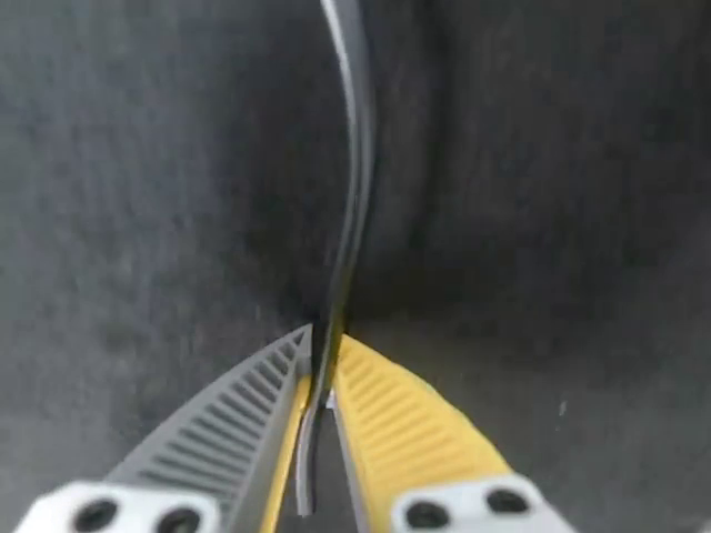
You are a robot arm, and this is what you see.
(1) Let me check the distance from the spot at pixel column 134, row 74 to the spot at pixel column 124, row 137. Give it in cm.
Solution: 1.1
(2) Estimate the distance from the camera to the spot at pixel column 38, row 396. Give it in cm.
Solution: 13.5
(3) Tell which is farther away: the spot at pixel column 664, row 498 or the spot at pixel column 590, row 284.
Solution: spot at pixel column 664, row 498
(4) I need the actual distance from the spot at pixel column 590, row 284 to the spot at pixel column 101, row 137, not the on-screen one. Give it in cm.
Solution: 9.7
